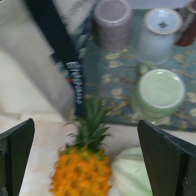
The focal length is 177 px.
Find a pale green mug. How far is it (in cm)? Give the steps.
Location: (158, 92)
Endpoints: (135, 89), (182, 102)
Apparent span = sqrt((182 - 135)**2 + (102 - 89)**2) = 49 px
True span ~ 7.8 cm
Distance = focal length * true span / apparent span = 177 * 7.8 / 49 = 28.2 cm
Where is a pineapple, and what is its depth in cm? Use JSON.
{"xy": [83, 169], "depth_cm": 26.3}
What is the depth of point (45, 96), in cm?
28.5
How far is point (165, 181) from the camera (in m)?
0.096
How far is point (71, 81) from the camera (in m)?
0.332
